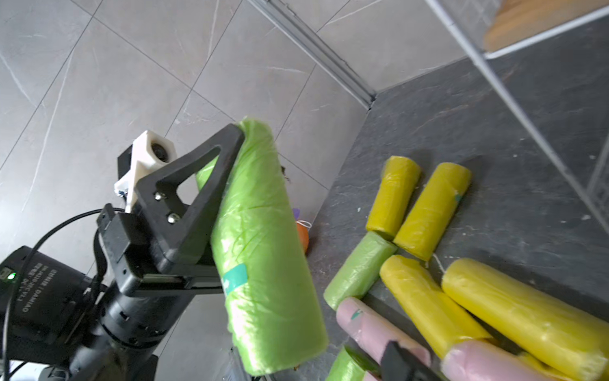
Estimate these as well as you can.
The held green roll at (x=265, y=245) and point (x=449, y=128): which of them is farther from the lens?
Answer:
The more distant is point (x=449, y=128).
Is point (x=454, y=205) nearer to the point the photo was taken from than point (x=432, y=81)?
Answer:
Yes
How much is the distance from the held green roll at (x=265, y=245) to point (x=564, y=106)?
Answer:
Roughly 45.1 centimeters in a straight line.
